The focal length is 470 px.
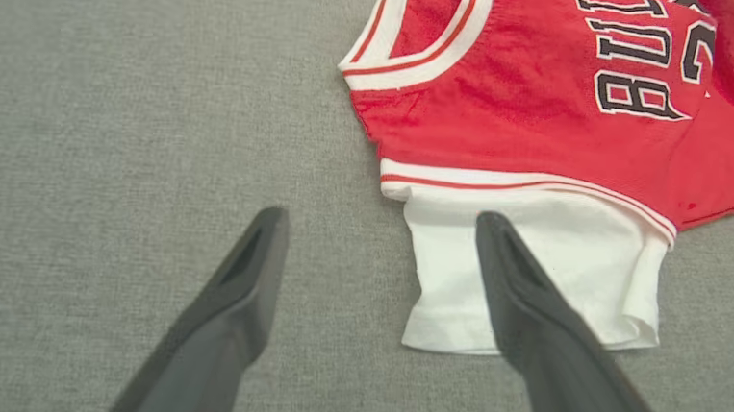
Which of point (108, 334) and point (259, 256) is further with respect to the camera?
point (108, 334)

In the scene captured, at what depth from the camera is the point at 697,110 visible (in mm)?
297

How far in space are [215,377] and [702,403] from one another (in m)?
0.242

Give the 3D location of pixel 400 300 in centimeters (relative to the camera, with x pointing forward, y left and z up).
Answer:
(20.4, -1.5, -4.1)

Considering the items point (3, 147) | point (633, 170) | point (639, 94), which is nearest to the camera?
point (3, 147)

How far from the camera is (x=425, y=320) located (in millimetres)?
196

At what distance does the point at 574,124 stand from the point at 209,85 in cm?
20.7

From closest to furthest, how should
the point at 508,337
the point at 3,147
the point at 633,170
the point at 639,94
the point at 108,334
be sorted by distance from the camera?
the point at 508,337
the point at 108,334
the point at 3,147
the point at 633,170
the point at 639,94

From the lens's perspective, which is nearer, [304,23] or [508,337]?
[508,337]

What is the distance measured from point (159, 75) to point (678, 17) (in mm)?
312

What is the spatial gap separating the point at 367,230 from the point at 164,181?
9.4cm

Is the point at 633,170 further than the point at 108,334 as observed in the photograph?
Yes

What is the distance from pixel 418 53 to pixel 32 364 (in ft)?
0.759

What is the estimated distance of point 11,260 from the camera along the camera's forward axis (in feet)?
0.580

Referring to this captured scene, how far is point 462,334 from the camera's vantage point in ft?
0.650

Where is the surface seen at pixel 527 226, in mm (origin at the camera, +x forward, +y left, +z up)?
(229, -79, -10)

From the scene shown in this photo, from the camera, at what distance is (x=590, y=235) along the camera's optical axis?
0.228 metres

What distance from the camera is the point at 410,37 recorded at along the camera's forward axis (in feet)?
0.896

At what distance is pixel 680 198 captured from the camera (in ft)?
0.855

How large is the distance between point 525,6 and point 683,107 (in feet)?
0.426

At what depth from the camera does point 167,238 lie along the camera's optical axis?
19.5cm

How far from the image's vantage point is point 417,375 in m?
0.192

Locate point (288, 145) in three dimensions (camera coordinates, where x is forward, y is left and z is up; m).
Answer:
(0.233, 0.039, 0.031)
